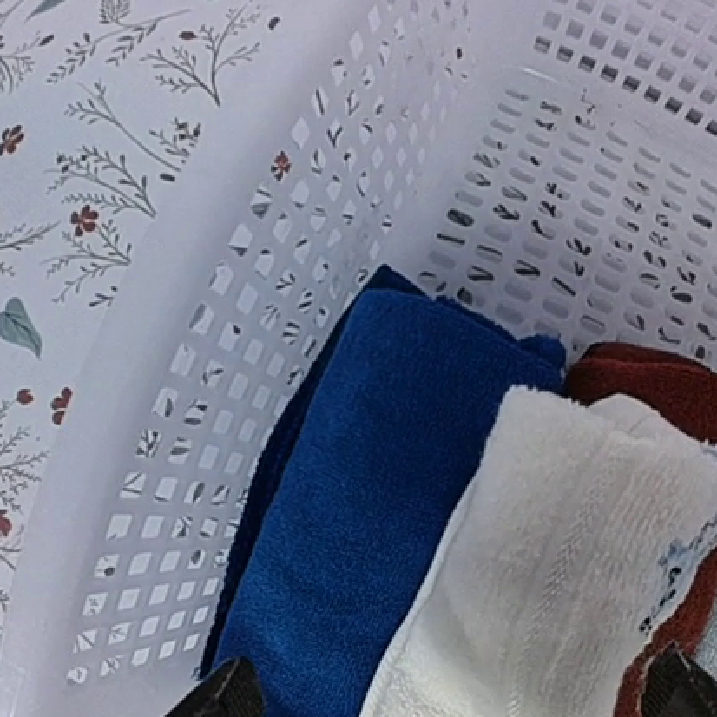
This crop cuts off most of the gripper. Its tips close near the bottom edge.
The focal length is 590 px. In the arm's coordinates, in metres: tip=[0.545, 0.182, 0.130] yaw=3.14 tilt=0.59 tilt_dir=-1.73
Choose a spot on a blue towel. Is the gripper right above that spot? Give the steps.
Blue towel: at (417, 379)
Going straight down, the gripper lands at: (436, 634)
Offset right in the picture ≈ -0.002 m
Offset up in the picture ≈ 0.063 m
Picture right, in the arm's axes = (cos(yaw), sin(yaw)) = (cos(3.14), sin(3.14)) = (-1.000, 0.002)
Picture up, in the arm's axes = (-sin(yaw), cos(yaw)) = (-0.002, -1.000)
Move = offset right × picture right + offset up × picture up = -0.002 × (-1.000, 0.002) + 0.063 × (-0.002, -1.000) = (0.002, -0.063) m
Target = tip + move = (0.545, 0.182) + (0.002, -0.063) = (0.547, 0.119) m
Distance to move = √(0.002² + (-0.063)²) = 0.063 m
Lined up (within 0.02 m)? 0.063 ≥ 0.02, so no
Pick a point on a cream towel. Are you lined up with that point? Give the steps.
Cream towel: at (587, 519)
Going straight down, the gripper lands at: (436, 634)
Offset right in the picture ≈ 0.031 m
Offset up in the picture ≈ 0.027 m
Picture right, in the arm's axes = (cos(yaw), sin(yaw)) = (cos(3.14), sin(3.14)) = (-1.000, 0.002)
Picture up, in the arm's axes = (-sin(yaw), cos(yaw)) = (-0.002, -1.000)
Move = offset right × picture right + offset up × picture up = 0.031 × (-1.000, 0.002) + 0.027 × (-0.002, -1.000) = (-0.031, -0.027) m
Target = tip + move = (0.545, 0.182) + (-0.031, -0.027) = (0.514, 0.155) m
Distance to move = √((-0.031)² + (-0.027)²) = 0.041 m
Lined up (within 0.02 m)? 0.041 ≥ 0.02, so no
